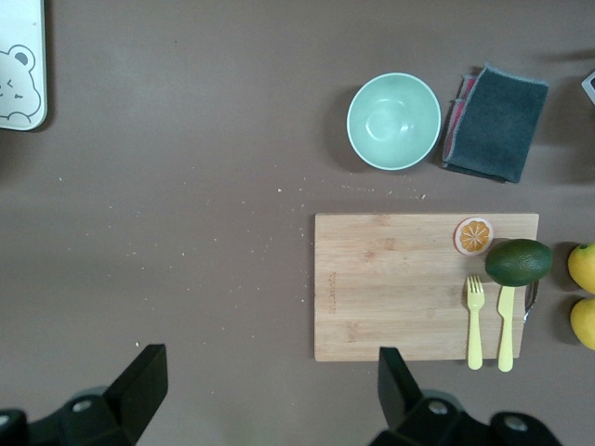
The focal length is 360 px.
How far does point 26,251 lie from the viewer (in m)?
0.54

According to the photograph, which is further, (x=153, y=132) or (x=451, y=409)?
(x=153, y=132)

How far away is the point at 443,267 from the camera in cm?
53.8

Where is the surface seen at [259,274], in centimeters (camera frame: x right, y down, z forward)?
(-6.1, 7.7, 55.4)

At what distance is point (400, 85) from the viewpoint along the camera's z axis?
0.46 m

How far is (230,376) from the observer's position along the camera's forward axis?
0.59 meters

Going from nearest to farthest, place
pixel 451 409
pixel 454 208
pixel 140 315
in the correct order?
pixel 451 409, pixel 454 208, pixel 140 315

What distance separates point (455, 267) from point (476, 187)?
0.12 m

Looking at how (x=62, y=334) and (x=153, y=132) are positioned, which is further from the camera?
(x=62, y=334)

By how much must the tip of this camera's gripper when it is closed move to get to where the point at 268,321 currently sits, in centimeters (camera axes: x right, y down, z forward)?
(-3.9, 9.3, 40.7)

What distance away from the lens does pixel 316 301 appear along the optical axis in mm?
547

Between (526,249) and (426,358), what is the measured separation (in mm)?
227

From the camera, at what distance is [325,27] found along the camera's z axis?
481 mm

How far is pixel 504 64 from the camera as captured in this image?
19.32 inches

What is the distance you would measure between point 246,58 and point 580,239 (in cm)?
56.2

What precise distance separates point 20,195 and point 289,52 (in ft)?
1.45

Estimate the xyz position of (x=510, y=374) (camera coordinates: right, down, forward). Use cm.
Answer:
(35.2, 25.1, 59.4)

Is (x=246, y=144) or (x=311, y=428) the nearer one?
(x=246, y=144)

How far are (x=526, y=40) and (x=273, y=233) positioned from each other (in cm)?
44.0

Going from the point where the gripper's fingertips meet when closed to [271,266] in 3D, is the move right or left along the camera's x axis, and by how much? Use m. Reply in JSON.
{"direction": "left", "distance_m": 0.032}

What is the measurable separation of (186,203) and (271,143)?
6.06 inches

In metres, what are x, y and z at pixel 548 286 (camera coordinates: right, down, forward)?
(0.392, 0.098, 0.560)

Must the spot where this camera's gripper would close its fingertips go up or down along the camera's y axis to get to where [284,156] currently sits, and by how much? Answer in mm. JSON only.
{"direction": "up", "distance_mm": 157}

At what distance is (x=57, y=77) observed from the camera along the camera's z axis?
49.2 cm

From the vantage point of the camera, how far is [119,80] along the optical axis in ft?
1.62

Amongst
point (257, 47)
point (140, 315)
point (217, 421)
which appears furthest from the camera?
point (217, 421)

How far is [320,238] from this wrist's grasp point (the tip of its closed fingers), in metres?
0.37
